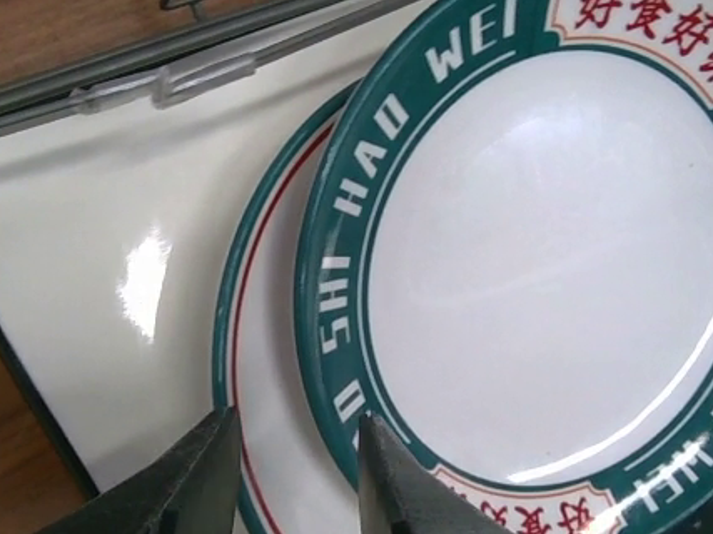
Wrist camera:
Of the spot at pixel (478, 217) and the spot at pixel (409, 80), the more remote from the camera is the spot at pixel (478, 217).
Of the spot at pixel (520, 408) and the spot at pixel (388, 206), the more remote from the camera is the spot at pixel (520, 408).
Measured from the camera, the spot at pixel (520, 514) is 8.7 in away.
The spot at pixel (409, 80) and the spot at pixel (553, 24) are 2.0 in apart.
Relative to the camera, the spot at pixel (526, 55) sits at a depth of 8.0 in.
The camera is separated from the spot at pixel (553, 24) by 7.8 in.
